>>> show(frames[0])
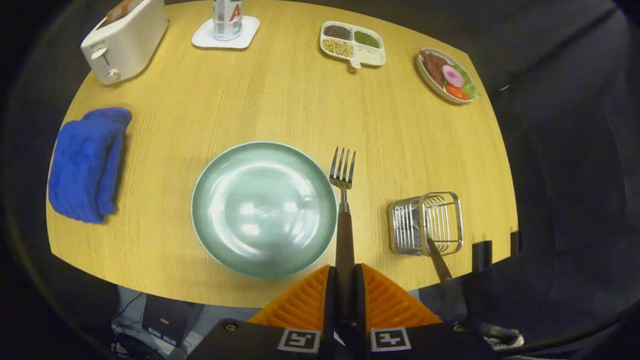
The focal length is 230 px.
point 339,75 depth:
43.2 cm.
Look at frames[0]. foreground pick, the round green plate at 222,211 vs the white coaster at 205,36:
The round green plate.
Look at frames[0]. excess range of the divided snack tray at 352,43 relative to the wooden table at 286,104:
6.8 cm.
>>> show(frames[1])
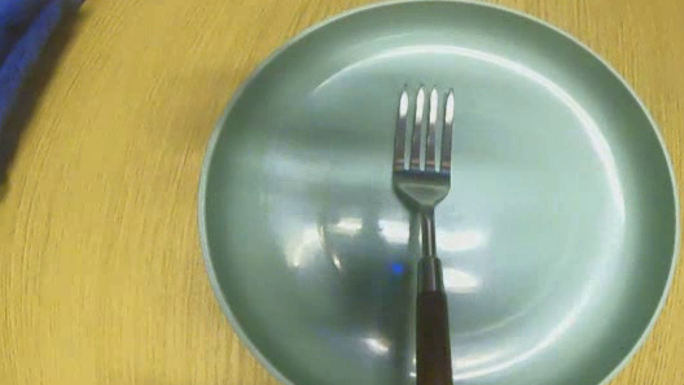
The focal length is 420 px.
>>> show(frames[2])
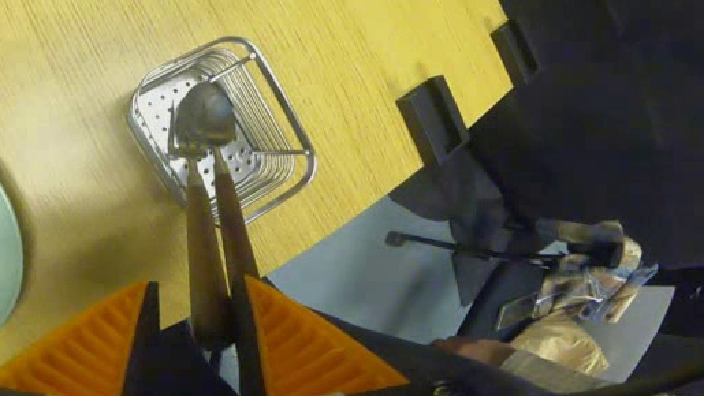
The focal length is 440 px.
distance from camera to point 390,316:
156.6 cm.
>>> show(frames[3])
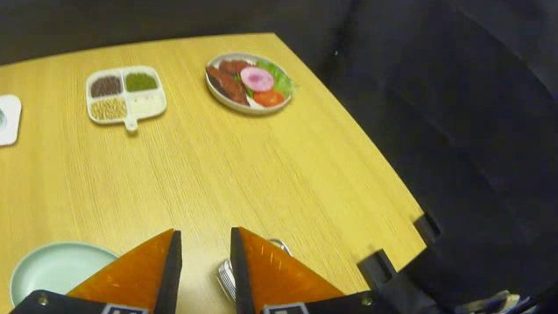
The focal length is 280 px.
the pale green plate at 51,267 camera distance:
25.6 cm.
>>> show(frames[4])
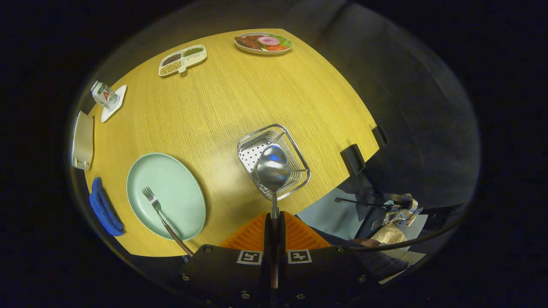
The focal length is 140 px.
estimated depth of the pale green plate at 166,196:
20.3 cm.
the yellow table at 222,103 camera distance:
27.4 cm.
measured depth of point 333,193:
125.0 cm.
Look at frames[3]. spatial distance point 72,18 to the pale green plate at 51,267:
58.7 cm.
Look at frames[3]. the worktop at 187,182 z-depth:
44.2 cm.
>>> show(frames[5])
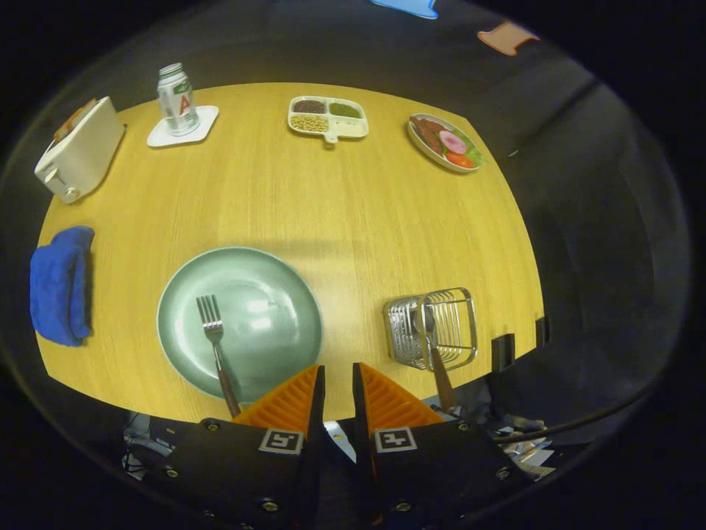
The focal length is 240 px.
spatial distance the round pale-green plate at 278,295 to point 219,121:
42.2 cm.
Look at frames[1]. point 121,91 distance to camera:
22.1 cm.
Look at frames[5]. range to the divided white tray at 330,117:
38.9 cm.
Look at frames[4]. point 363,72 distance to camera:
32.7 cm.
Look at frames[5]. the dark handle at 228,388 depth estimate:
19.1 cm.
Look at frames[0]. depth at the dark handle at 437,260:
23.3 cm.
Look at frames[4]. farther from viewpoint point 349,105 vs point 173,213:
Point 349,105.
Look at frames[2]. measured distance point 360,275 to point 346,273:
5.8 cm.
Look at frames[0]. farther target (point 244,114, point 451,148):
Point 451,148.
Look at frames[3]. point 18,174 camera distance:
31.3 cm.
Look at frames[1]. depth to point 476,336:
16.0 cm.
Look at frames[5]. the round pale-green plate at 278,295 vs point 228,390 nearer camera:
Point 228,390.
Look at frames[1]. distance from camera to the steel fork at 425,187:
17.0 cm.
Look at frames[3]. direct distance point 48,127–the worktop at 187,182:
29.0 cm.
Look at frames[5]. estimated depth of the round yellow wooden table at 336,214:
34.4 cm.
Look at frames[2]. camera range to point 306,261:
132.8 cm.
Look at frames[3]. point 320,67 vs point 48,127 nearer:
Point 48,127.
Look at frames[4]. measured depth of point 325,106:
35.0 cm.
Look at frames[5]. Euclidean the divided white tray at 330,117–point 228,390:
54.1 cm.
